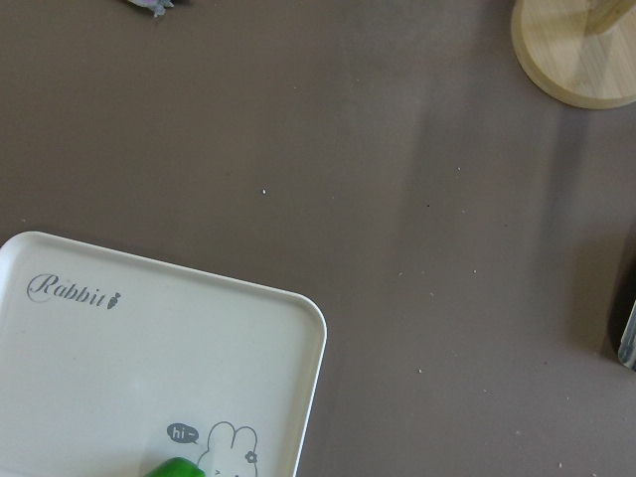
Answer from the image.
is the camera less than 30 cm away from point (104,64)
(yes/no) no
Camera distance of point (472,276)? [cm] about 40.4 cm
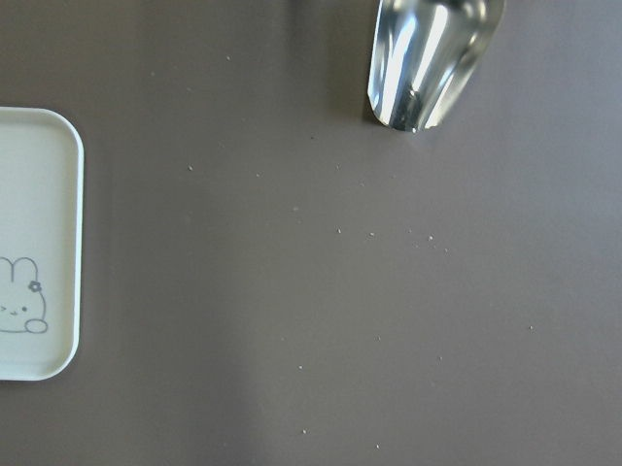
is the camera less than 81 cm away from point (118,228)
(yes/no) yes
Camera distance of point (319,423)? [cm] about 39.2 cm
